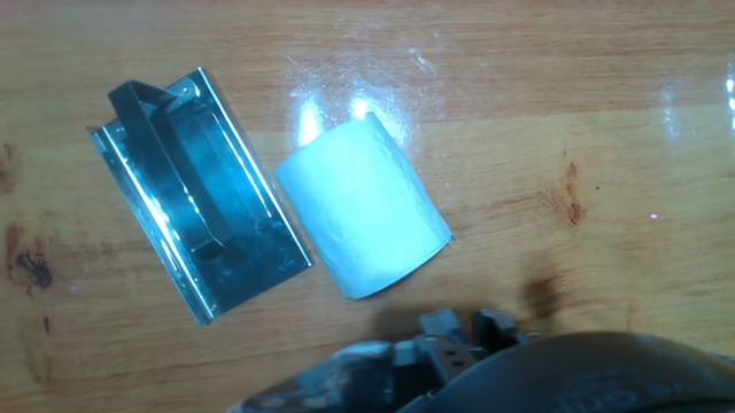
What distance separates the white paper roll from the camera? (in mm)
350 millimetres
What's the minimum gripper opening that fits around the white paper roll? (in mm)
87 millimetres
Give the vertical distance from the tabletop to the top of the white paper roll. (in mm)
87 millimetres
